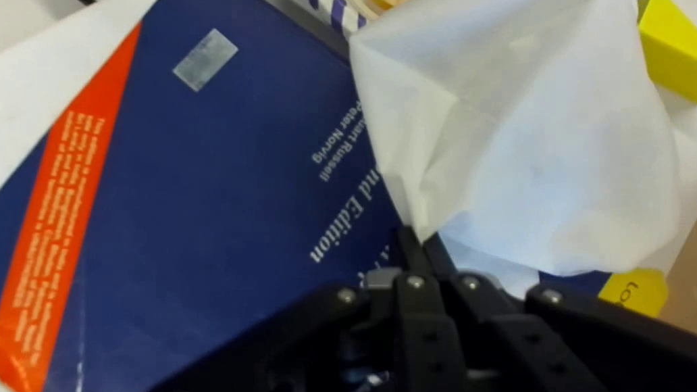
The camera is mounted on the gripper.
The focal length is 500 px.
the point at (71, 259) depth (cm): 18
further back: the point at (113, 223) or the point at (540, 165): point at (113, 223)
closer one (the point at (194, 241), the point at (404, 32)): point at (404, 32)
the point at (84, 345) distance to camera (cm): 18
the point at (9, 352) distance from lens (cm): 17
